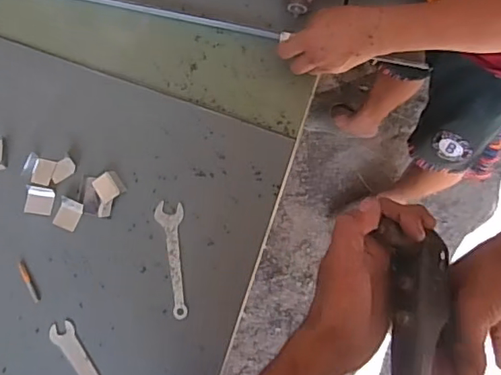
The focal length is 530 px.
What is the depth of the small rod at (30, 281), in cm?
59.1
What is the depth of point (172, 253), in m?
0.605
